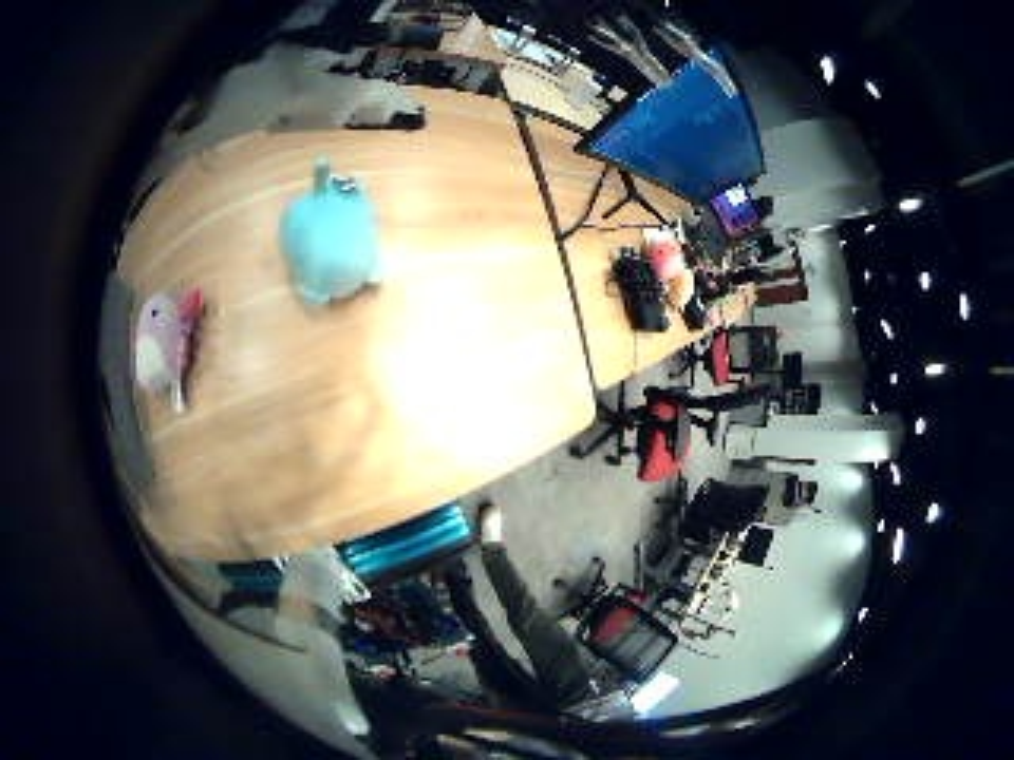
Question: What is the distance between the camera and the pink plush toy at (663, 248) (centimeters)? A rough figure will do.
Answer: 60 centimetres.

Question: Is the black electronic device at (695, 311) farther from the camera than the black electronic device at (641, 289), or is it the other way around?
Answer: The black electronic device at (695, 311).

